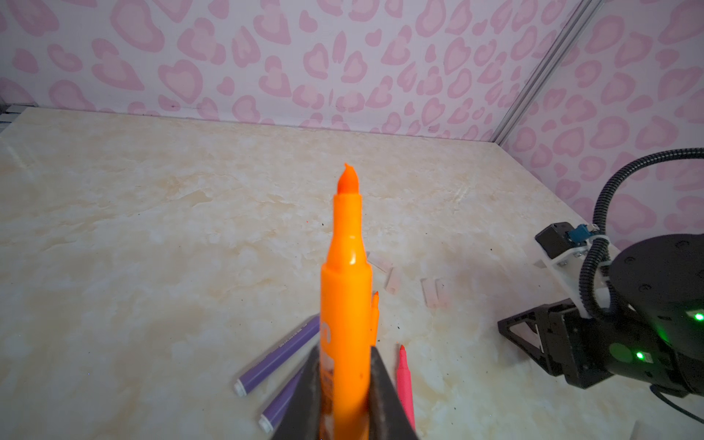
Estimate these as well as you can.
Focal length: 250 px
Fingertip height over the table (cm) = 18.1
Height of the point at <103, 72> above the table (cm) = 5.1
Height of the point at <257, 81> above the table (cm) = 7.0
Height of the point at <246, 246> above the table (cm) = 0.0
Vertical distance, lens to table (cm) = 28.1
